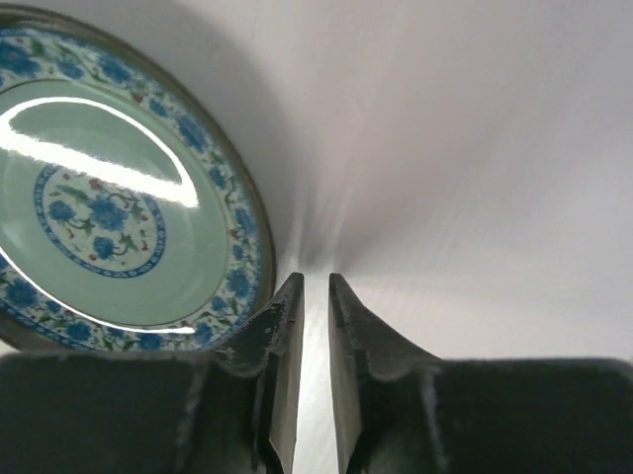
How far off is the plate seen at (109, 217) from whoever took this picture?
It's 152 millimeters away.
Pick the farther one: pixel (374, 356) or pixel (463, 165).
Pixel (463, 165) is the farther one.
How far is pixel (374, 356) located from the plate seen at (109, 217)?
~126 millimeters
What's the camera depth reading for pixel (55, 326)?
About 175 millimeters.
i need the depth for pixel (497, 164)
Roughly 128 millimeters from the viewpoint.
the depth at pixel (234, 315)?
It's roughly 159 millimeters from the lens.
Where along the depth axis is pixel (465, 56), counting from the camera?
Roughly 114 millimeters from the viewpoint.
